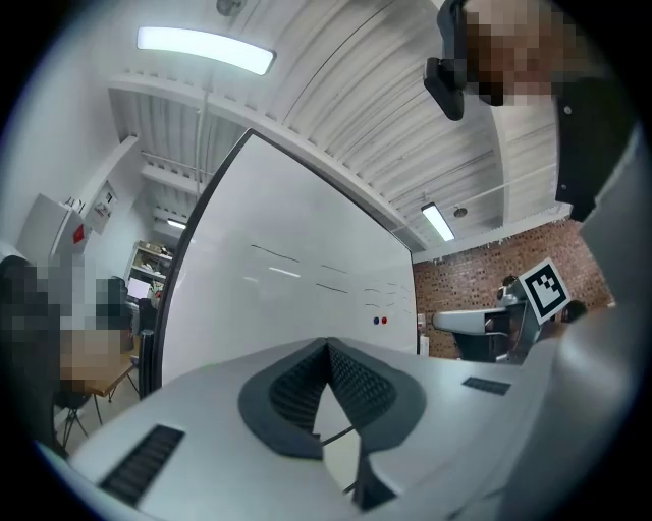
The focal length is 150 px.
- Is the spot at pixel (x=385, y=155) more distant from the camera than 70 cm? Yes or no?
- Yes.
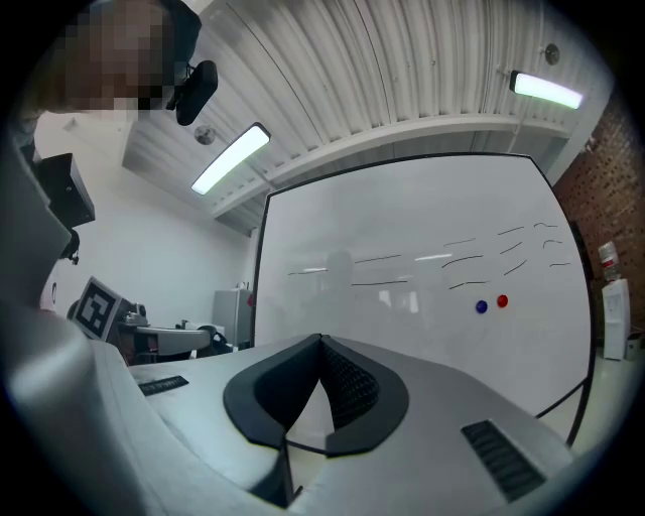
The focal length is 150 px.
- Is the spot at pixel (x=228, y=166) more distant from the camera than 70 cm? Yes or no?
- Yes.
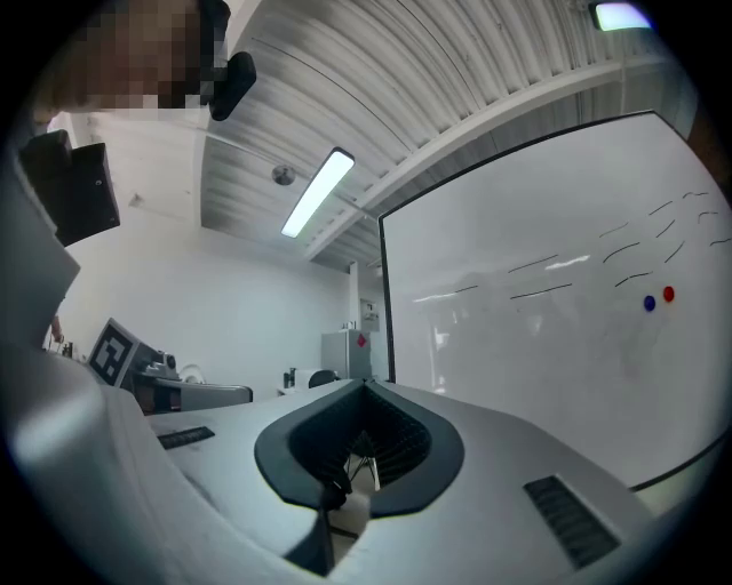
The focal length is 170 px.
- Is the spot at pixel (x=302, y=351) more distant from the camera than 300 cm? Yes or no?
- No.
